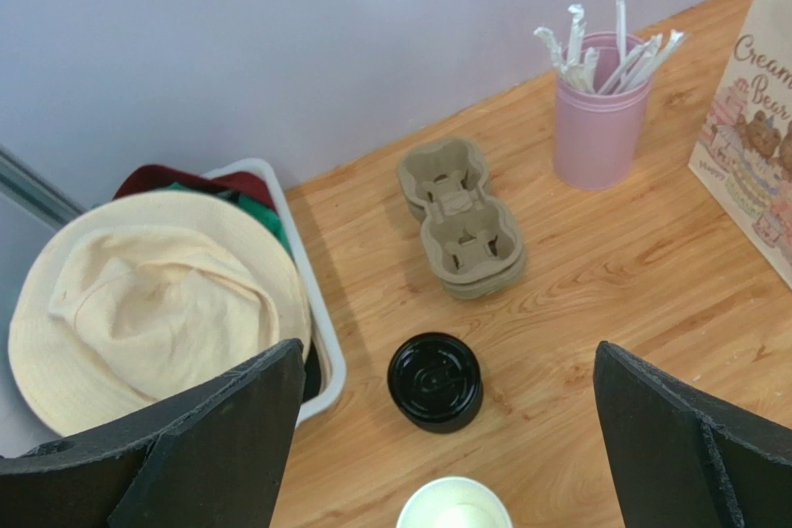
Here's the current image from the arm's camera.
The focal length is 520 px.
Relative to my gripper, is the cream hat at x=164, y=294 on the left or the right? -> The answer is left.
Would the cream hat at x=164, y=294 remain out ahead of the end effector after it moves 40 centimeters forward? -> no
